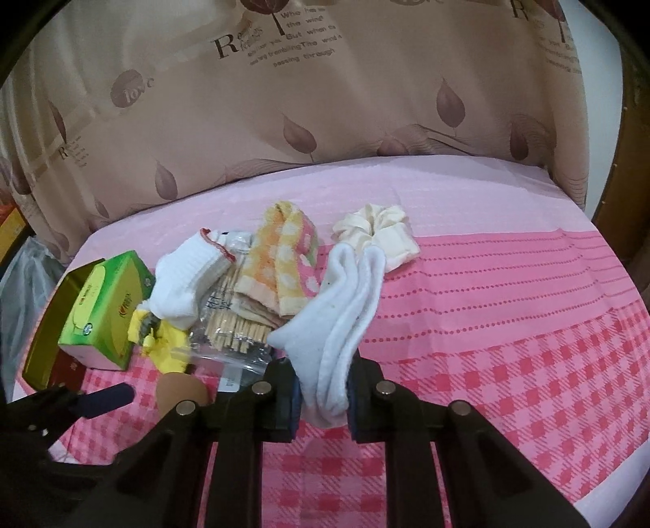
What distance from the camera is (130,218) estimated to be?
469 millimetres

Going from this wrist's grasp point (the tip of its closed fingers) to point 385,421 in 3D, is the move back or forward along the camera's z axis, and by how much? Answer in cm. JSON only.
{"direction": "back", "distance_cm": 6.1}

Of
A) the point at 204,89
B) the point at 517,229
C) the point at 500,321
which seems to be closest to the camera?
the point at 500,321

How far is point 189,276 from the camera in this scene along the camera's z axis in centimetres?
17.8

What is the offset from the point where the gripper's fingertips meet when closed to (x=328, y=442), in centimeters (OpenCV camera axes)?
(0.2, 7.3, 0.7)

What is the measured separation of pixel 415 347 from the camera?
172 millimetres

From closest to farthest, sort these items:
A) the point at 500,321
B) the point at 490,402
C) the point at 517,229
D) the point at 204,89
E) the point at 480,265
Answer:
1. the point at 490,402
2. the point at 500,321
3. the point at 480,265
4. the point at 517,229
5. the point at 204,89

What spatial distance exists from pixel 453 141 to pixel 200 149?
453 millimetres

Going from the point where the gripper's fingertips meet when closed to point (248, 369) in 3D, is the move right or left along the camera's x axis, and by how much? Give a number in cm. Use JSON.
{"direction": "left", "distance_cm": 5.4}

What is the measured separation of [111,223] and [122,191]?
169 mm

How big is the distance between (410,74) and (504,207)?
24.2cm

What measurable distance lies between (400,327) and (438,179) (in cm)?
25.3

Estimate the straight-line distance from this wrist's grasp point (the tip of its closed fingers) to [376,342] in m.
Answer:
0.07

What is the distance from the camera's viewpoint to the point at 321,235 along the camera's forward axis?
27.9cm

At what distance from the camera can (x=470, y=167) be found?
342 mm

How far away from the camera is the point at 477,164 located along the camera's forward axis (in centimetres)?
34.6

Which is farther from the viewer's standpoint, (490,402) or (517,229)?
(517,229)

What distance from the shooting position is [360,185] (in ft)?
1.11

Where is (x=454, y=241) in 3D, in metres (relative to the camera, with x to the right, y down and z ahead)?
(0.139, -0.035, 0.239)

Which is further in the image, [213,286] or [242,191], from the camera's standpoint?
[242,191]

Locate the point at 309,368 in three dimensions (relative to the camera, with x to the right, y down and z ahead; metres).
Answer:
(-0.006, 0.037, 0.095)

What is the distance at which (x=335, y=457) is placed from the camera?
12.8cm

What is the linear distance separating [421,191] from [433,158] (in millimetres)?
122

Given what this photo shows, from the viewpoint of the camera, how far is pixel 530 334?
0.15 meters

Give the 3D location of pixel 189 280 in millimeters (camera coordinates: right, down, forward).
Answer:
(-106, 5, 177)

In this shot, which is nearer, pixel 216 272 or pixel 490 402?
pixel 490 402

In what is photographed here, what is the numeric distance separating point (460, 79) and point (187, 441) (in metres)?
0.50
